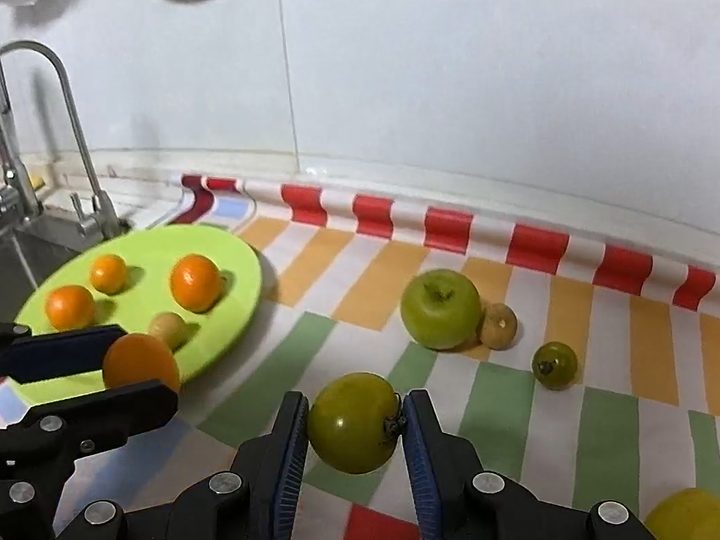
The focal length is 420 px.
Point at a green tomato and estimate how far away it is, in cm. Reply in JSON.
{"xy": [353, 423], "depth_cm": 10.7}
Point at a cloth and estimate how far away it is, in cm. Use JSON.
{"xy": [611, 435], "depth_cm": 20.0}
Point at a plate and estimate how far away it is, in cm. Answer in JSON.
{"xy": [239, 311], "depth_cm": 27.7}
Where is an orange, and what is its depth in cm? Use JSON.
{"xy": [139, 360], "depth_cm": 13.7}
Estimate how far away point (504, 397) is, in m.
0.231
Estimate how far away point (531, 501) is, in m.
0.071
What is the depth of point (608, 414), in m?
0.210
